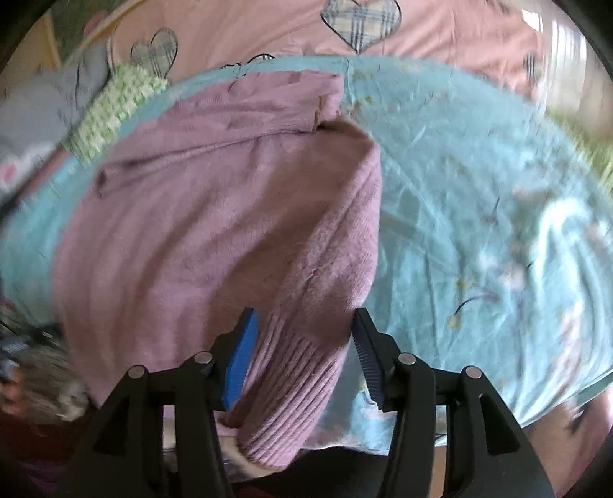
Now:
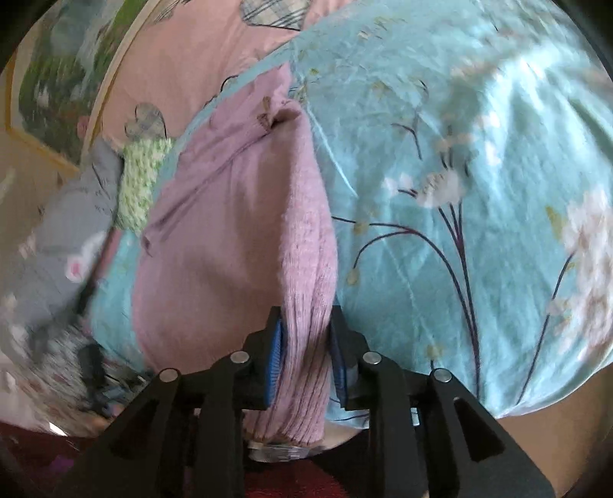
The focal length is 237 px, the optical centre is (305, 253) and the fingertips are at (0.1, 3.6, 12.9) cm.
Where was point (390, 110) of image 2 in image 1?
[472, 192]
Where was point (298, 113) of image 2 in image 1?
[365, 134]
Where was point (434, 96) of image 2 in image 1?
[504, 202]
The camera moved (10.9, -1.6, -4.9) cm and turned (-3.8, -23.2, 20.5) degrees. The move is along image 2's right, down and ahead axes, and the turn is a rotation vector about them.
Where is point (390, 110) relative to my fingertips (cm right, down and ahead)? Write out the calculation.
In image 1: (472, 192)
Lens distortion: too large to triangulate
Depth ≈ 14.5 cm
Right of the camera ≈ 6.3 cm
Down from the camera ≈ -10.6 cm
From the fingertips = (right, down, depth) − fingertips = (6.3, -10.6, 14.5) − (0.1, 3.6, 12.9) = (6.2, -14.2, 1.6) cm
If I closed now, would that point be between the fingertips? no
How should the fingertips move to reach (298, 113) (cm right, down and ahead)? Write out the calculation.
In image 1: (365, 134)
Lens distortion: significant, but it mostly cancels in the depth
Without the rotation = (365, 134) rotated by (3.8, 23.2, -20.5) degrees = (424, 55)
Disparity in x = 424 − 298 = 126 px
Pixels from centre = 424 − 305 = 119 px
Depth = (focal length × move right − pixels from centre × move ahead) ÷ disparity = (237 × 10.9 − 119 × (-4.9)) ÷ 126 = (2583.3 − (-583.1)) ÷ 126 = 3166.4 ÷ 126 = 25.1 cm
Right of the camera ≈ -0.9 cm
Down from the camera ≈ -16.9 cm
From the fingertips = (right, down, depth) − fingertips = (-0.9, -16.9, 25.1) − (0.1, 3.6, 12.9) = (-1.0, -20.5, 12.2) cm
If I closed now, would that point be between the fingertips? no
